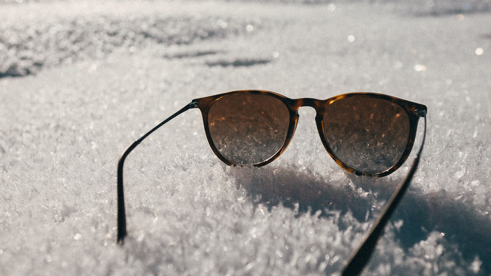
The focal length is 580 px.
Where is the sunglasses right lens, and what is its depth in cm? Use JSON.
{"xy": [366, 132], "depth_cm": 37.2}
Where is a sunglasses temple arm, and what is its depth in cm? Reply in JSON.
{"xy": [379, 222], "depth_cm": 29.3}
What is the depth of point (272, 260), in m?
0.286
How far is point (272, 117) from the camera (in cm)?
39.2
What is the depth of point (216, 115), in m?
0.392
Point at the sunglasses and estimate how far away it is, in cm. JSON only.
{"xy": [338, 129], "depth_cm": 38.5}
